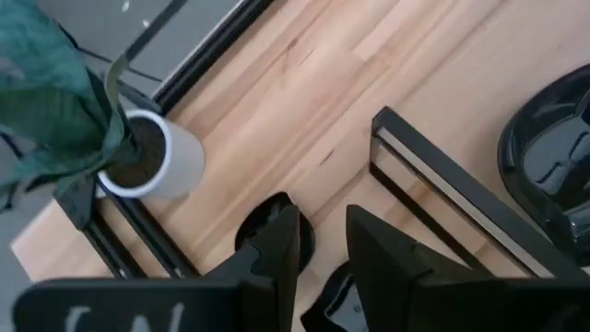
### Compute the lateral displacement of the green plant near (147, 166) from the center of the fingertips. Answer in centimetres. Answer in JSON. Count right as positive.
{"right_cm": -17.0}

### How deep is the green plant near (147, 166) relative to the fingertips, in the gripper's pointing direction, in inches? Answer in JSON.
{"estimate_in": 7.9}

